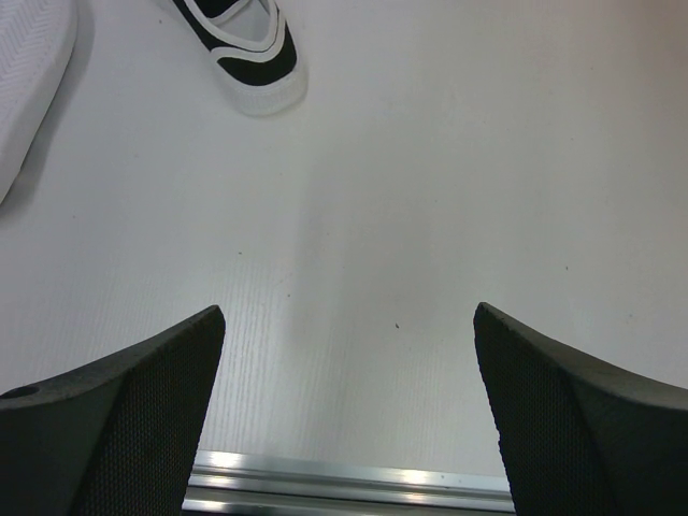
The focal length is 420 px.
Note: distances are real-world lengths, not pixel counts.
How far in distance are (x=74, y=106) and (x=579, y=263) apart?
20.18 inches

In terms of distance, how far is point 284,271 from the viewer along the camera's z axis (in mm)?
392

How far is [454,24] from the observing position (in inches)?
17.31

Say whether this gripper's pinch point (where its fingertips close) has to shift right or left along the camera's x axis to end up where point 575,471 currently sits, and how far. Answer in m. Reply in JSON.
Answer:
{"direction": "right", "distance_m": 0.045}

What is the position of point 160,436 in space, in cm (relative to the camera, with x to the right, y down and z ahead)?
(-4.5, 4.2, 10.0)

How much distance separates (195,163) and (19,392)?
0.35 meters

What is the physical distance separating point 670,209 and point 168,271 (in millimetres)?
515

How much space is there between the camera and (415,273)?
1.331 feet

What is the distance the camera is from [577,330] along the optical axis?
1.371 feet

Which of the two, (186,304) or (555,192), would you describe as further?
(555,192)

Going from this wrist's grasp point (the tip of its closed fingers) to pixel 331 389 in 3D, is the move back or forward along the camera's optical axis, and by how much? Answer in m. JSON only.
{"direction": "forward", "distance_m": 0.236}

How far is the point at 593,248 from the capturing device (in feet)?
1.41

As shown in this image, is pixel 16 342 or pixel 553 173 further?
pixel 553 173

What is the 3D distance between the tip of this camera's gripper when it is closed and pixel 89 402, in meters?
0.09

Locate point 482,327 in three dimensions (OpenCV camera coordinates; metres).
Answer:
(0.044, 0.022, 0.139)

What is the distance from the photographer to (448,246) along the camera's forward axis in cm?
41.2

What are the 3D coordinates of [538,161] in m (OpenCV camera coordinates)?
(0.194, -0.101, 0.433)

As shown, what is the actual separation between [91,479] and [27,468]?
0.02 m

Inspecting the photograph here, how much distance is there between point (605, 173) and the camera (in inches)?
17.34

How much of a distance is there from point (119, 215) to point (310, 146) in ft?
0.61

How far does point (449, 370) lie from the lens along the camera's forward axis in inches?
15.72

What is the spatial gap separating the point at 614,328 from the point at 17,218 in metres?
0.58

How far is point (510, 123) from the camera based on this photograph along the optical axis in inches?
17.11

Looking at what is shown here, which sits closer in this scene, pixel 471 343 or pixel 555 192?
pixel 471 343

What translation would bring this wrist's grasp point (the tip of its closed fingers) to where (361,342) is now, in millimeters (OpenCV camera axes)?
(12, 58, 244)
